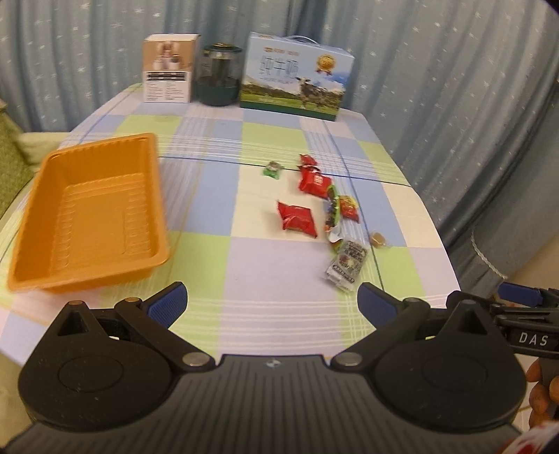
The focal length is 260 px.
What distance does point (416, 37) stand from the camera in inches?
24.96

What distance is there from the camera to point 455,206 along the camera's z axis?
109.0cm

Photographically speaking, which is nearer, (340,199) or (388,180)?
(340,199)

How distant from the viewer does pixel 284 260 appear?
1.150 feet

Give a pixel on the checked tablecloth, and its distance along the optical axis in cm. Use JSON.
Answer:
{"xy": [273, 265], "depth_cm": 34.2}

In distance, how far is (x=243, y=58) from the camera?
577 mm

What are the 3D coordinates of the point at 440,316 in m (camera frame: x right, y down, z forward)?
(0.062, 0.036, 0.078)

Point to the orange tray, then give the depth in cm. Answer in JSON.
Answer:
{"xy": [89, 213], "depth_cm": 33.5}

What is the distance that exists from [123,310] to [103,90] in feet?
3.501

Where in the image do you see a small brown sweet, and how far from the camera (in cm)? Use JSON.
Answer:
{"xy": [378, 239], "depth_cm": 39.6}

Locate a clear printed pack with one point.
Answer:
[346, 264]

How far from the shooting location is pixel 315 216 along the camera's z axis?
0.421 metres

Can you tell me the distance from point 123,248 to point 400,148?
1075 millimetres

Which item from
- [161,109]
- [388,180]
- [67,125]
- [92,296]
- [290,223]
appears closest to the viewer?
[92,296]

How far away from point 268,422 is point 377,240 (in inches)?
15.45

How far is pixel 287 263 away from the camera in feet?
1.145

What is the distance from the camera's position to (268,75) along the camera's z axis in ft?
1.965

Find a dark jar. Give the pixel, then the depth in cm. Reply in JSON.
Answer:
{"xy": [218, 75], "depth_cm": 59.0}

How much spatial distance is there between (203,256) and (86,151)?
0.907 feet

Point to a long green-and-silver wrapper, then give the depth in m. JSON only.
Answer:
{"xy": [332, 213], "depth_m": 0.397}

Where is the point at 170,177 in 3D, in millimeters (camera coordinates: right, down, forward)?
(-178, -76, 424)

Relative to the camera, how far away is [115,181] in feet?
1.277

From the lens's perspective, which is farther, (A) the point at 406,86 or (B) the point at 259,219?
(A) the point at 406,86
